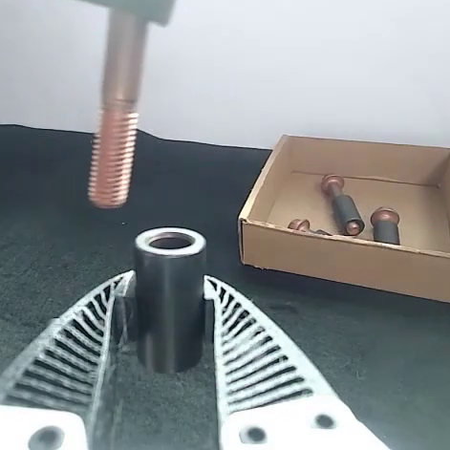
**Question:** need width of the black sleeve
**Answer:** about 1.9 cm

**Question:** How long is the black sleeve, as best you can tell?
**Answer:** about 4.1 cm

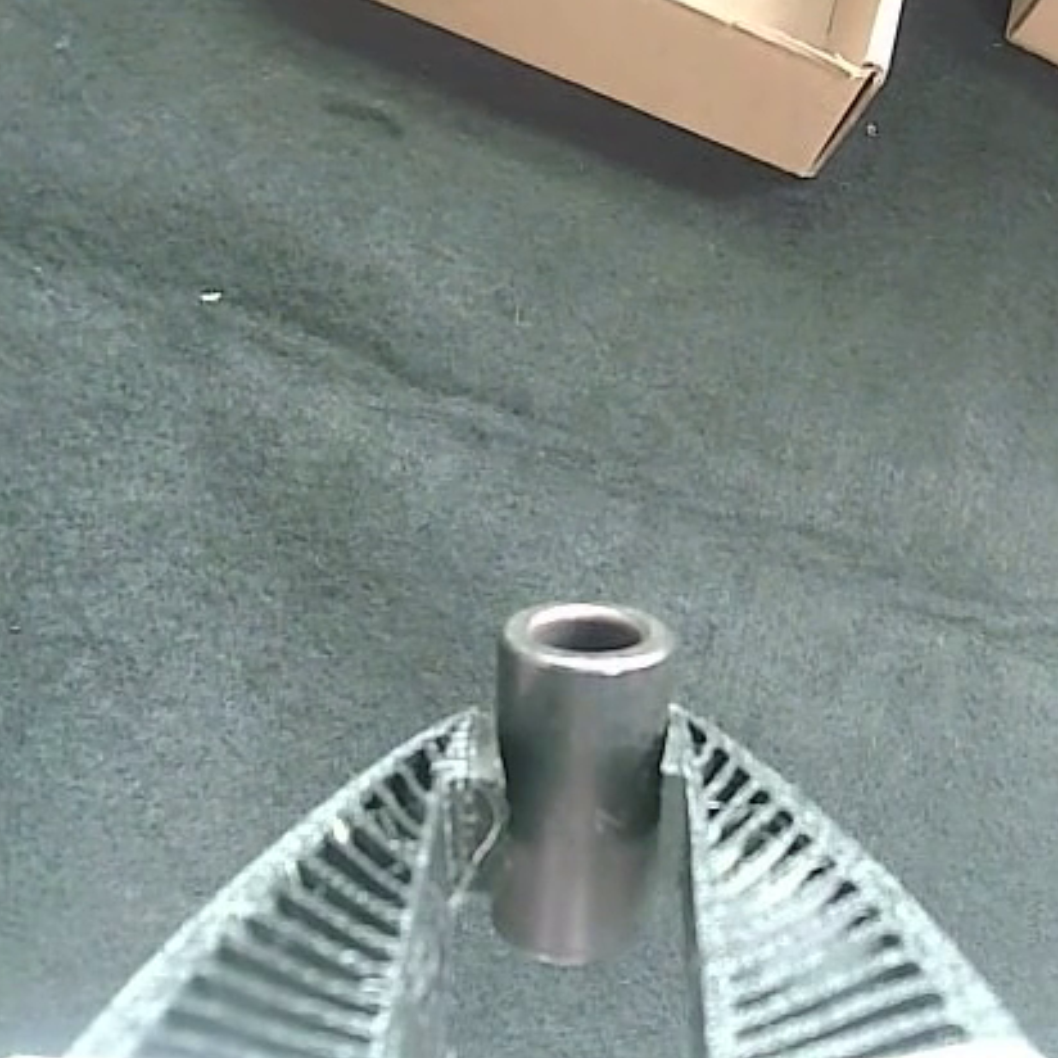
**Question:** need width of the held sleeve
**Answer:** about 1.6 cm

**Question:** How long is the held sleeve, as best you can tell?
**Answer:** about 4.0 cm

